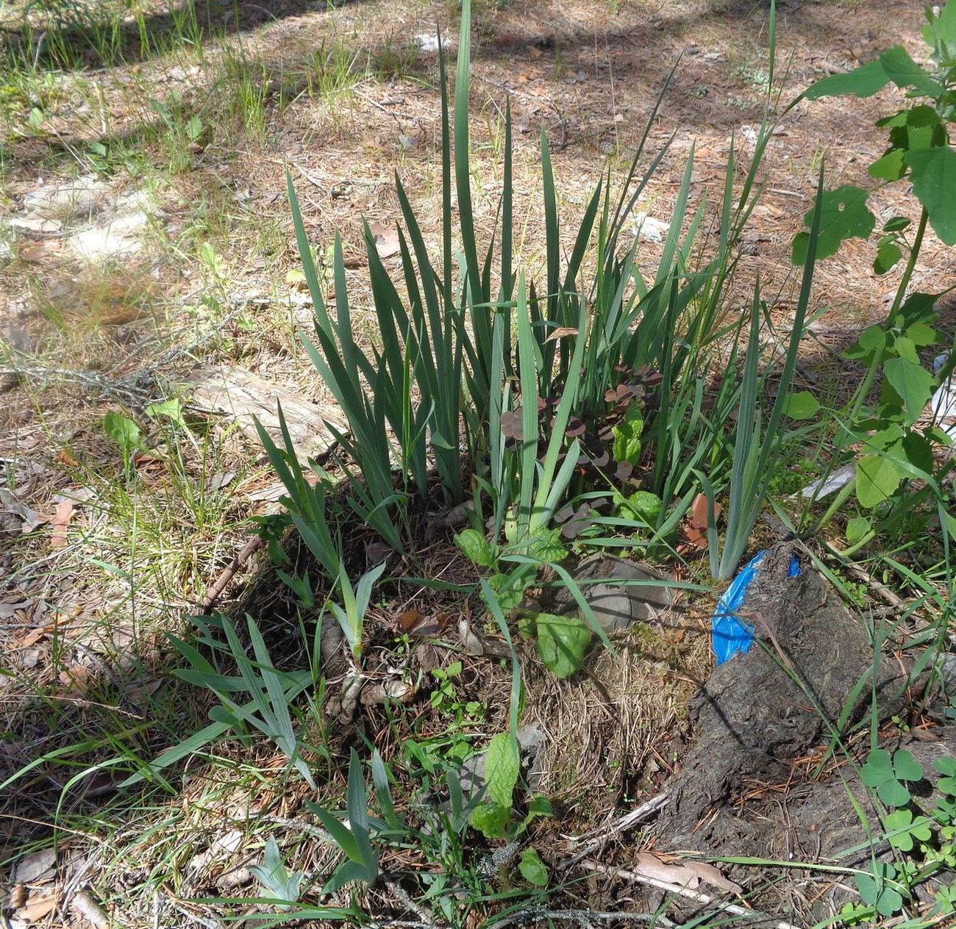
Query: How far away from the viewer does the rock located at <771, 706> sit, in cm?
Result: 73cm
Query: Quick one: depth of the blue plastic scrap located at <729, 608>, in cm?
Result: 76cm
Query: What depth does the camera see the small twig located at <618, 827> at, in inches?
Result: 28in
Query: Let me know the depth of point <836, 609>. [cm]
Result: 78cm
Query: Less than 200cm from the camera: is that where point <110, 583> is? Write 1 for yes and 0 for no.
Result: 1
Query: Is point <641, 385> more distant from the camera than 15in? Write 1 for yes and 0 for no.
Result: 1
